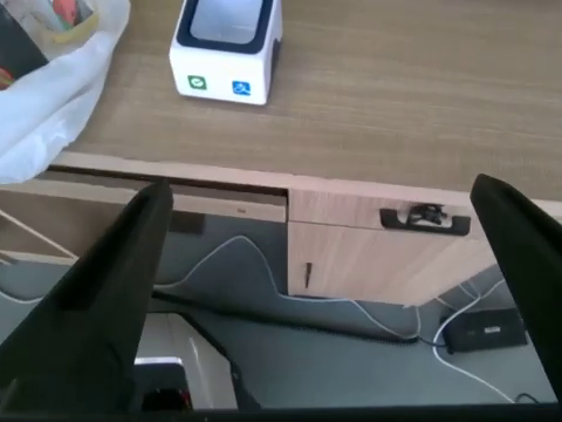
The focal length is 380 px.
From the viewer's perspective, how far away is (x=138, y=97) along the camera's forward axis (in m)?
0.399

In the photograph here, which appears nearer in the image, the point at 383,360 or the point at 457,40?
the point at 457,40

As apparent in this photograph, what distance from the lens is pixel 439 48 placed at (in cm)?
43.3

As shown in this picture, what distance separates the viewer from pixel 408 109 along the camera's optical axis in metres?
0.397

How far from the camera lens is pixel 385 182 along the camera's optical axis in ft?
1.190

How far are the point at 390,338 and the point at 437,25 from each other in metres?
0.783

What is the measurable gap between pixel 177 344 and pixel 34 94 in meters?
0.427

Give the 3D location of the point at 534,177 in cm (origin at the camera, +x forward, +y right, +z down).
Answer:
(37.1, 25.1, -3.3)

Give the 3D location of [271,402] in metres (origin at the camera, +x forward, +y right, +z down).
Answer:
(0.946, -0.024, 0.473)

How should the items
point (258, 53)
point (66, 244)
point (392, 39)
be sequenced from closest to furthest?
point (258, 53) < point (392, 39) < point (66, 244)

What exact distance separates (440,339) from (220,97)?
0.894 meters

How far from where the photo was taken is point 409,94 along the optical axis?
1.330 ft

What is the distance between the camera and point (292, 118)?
38.9cm

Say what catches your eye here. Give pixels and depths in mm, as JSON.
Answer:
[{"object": "floor", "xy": [265, 285], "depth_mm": 1001}]

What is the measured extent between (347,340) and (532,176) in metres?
0.724

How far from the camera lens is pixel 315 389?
942mm

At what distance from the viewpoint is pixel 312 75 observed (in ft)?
1.351

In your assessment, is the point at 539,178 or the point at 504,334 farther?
the point at 504,334
